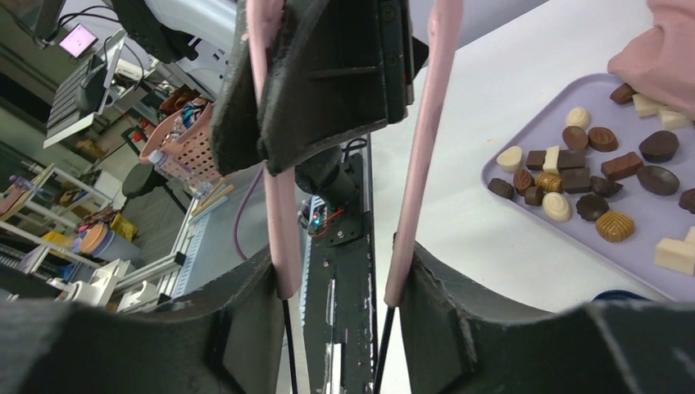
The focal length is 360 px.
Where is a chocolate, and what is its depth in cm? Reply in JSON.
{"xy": [660, 182], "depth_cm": 34.7}
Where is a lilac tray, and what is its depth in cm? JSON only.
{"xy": [665, 221], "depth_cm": 34.1}
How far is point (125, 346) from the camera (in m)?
0.041
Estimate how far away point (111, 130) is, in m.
4.722
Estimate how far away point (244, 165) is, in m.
0.099
